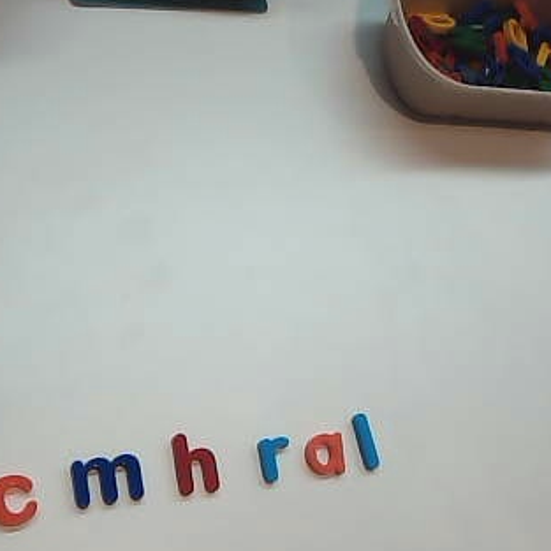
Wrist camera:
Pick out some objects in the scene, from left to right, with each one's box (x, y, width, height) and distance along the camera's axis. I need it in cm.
- dark blue letter: [70, 454, 74, 55]; 39.8 cm
- red letter: [171, 433, 49, 63]; 41.2 cm
- red letter: [305, 433, 40, 44]; 43.7 cm

